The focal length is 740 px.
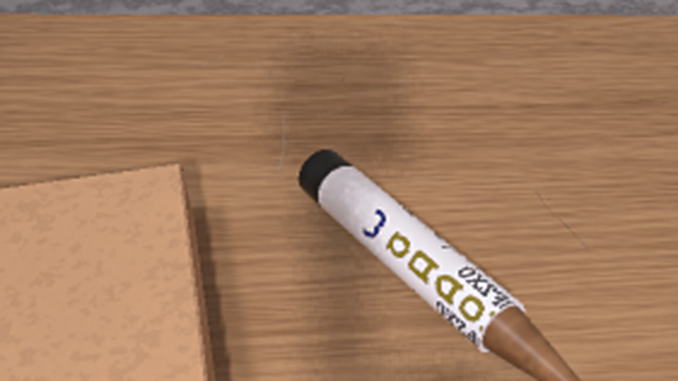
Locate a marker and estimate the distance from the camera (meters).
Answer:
(440, 273), 0.212 meters

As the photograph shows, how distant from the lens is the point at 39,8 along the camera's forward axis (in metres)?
2.647

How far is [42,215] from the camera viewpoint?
233 mm

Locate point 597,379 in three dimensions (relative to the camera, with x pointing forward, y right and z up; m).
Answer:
(0.197, 0.073, -0.054)

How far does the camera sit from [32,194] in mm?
242

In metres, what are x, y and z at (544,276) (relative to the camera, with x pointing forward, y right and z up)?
(0.232, 0.067, -0.028)

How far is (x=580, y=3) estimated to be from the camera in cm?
261.9

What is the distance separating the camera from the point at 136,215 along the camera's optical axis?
231 millimetres

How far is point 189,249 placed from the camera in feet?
0.716

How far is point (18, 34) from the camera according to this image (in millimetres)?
380

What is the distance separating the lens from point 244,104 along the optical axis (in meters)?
0.324
